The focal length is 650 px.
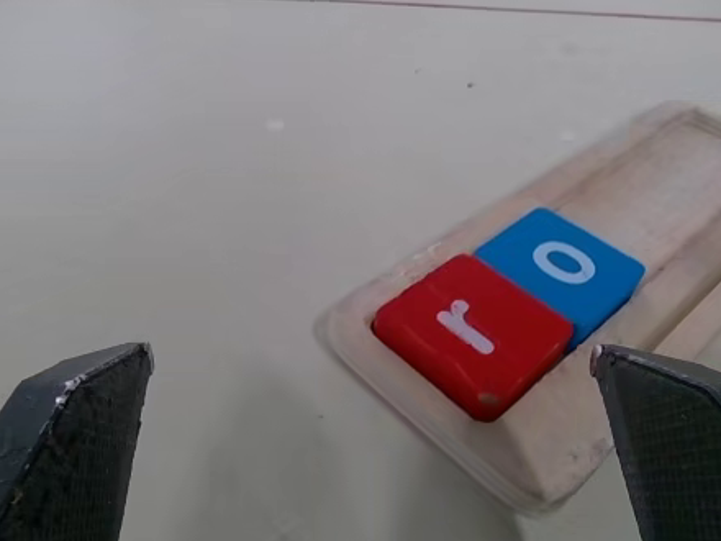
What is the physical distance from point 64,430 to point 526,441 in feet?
0.292

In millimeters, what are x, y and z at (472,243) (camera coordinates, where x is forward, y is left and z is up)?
(174, -29, 7)

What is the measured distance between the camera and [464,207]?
0.184m

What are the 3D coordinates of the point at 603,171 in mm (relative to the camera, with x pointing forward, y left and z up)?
(205, -74, 30)

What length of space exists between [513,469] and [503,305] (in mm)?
38

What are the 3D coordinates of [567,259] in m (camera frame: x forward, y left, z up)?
(0.161, -0.050, 0.002)

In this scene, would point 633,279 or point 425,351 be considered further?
point 633,279

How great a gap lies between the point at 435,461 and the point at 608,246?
0.077m

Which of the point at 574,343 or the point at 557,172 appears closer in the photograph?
the point at 574,343

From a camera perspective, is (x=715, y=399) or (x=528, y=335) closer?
(x=715, y=399)

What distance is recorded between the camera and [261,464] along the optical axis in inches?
4.70

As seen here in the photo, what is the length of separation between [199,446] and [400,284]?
0.208ft

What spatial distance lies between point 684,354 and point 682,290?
0.078 feet

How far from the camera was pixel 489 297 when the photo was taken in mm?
146

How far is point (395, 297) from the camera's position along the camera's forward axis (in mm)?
143

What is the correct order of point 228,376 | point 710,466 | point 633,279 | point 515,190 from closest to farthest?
point 710,466 < point 228,376 < point 633,279 < point 515,190

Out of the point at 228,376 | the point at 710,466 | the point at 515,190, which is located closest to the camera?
the point at 710,466

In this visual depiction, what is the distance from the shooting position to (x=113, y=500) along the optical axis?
0.264ft

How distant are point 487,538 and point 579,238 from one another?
84 millimetres

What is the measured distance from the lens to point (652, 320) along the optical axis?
6.26 inches

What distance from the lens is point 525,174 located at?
0.198m

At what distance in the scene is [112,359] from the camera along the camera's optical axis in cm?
8.5

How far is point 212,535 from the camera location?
10.8 centimetres
